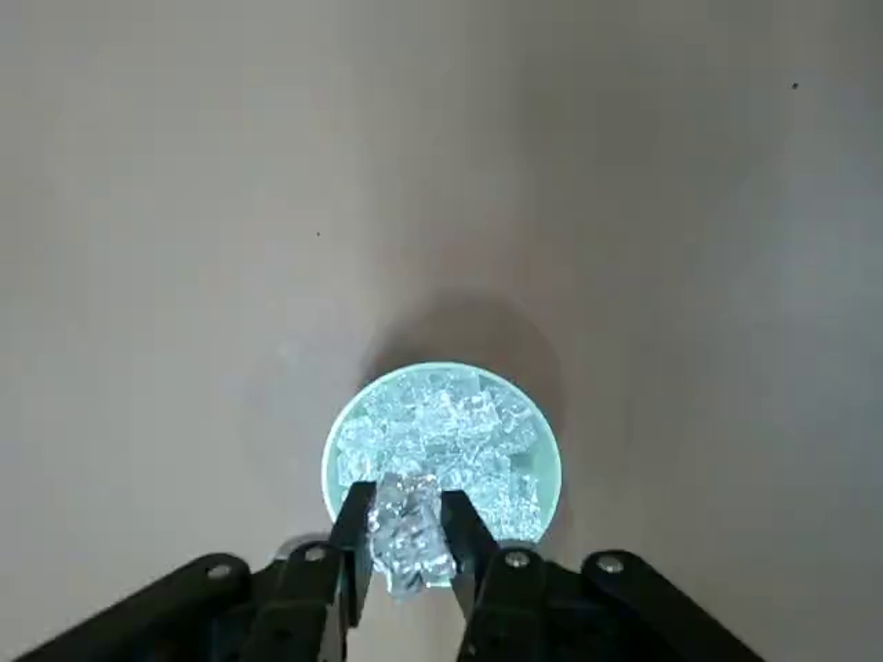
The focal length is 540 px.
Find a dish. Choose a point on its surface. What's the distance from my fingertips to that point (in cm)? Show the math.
Where the fingertips would meet: at (415, 512), depth ≈ 15.6 cm
Dish: at (443, 448), depth ≈ 31.3 cm
Forward = object depth - fingertip depth = 31.3 - 15.6 = 15.7 cm
Right of the fingertips ≈ 0.8 cm
Down from the fingertips ≈ 1.4 cm
Straight-line distance = √(forward² + right² + down²) = √(15.7² + 0.8² + 1.4²) = 15.8 cm
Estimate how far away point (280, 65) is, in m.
0.31
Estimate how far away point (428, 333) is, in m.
0.34
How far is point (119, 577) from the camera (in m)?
0.37
